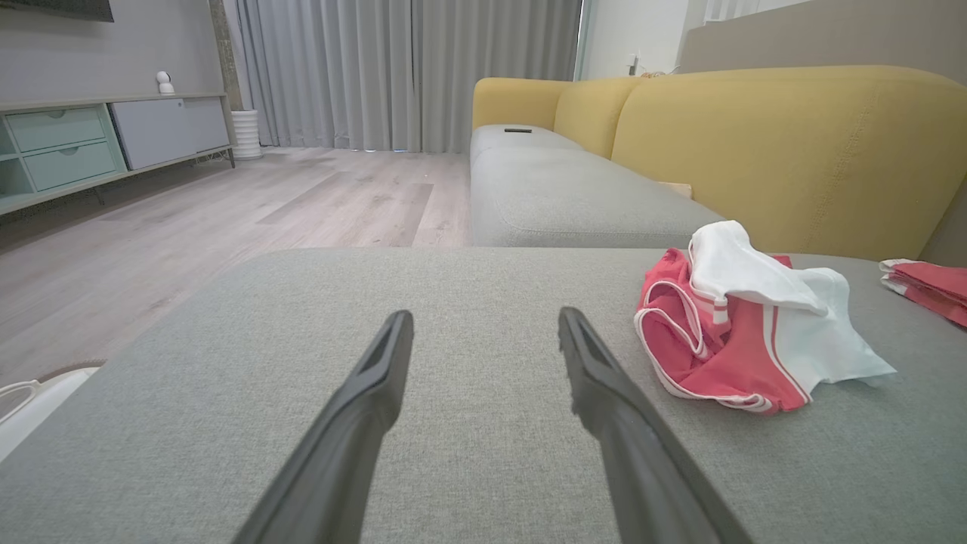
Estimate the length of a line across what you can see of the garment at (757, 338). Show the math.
Physical size ~ 17.4 cm
Edge pixels: (698, 230), (795, 408)
Size in the image = sqrt((795 - 698)**2 + (408 - 230)**2) = 203 px
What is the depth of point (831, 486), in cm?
21.5
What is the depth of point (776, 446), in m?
0.235
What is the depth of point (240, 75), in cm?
312.7
